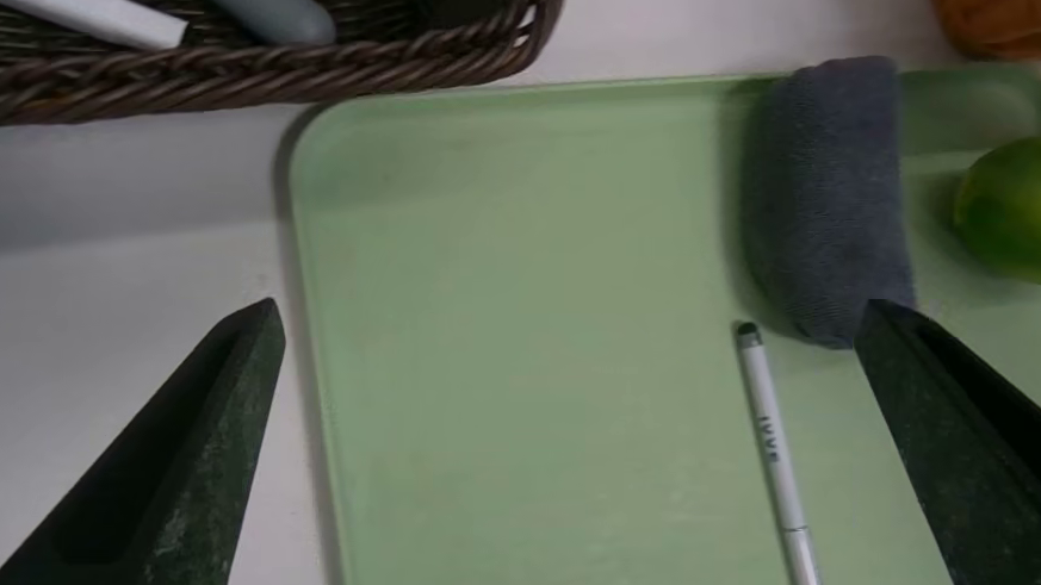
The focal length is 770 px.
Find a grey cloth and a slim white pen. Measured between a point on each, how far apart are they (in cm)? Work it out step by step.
Grey cloth: at (824, 235), depth ≈ 31.1 cm
Slim white pen: at (750, 342), depth ≈ 33.9 cm
Offset across the image ≈ 4.8 cm
Depth offset = 33.9 − 31.1 = 2.8 cm
Total distance = √(offset across the image² + depth offset²) = √(4.8² + 2.8²) = 5.6 cm
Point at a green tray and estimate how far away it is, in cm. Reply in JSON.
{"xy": [527, 285], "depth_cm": 32.8}
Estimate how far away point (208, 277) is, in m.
0.302
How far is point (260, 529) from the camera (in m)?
0.297
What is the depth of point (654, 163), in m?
0.345
